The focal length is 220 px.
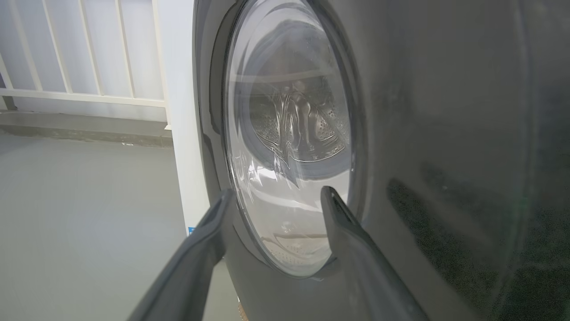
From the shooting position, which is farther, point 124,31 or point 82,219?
point 124,31

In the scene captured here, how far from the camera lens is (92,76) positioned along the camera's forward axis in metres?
1.09

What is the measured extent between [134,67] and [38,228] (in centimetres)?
79.5

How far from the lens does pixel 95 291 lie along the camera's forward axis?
1.636ft

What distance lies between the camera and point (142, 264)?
57.8 centimetres

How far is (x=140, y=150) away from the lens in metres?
1.11

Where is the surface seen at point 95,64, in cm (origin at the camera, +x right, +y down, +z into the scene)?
(-93.0, -43.9, 106.4)

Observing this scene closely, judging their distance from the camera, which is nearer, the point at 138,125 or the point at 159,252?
the point at 159,252

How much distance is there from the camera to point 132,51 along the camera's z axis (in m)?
1.04

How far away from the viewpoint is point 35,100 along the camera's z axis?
46.39 inches

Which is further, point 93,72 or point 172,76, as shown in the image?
point 93,72

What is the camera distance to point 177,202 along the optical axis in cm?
80.2

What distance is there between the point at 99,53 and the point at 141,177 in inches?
26.39

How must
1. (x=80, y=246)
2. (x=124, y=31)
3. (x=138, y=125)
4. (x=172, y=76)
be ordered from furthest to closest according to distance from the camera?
(x=138, y=125) → (x=124, y=31) → (x=80, y=246) → (x=172, y=76)

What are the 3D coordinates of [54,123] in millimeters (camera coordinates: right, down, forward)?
(-1232, -163, 1140)

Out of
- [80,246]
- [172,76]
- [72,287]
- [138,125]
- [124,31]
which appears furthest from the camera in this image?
[138,125]

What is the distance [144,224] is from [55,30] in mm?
1057

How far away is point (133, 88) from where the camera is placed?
113.1 cm

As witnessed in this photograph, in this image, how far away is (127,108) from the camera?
1230mm

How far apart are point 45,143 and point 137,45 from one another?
694 millimetres

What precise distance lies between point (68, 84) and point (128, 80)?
0.33m

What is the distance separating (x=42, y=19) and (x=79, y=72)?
0.870 ft

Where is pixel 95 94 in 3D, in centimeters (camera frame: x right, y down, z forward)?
(-98.5, -31.2, 113.6)
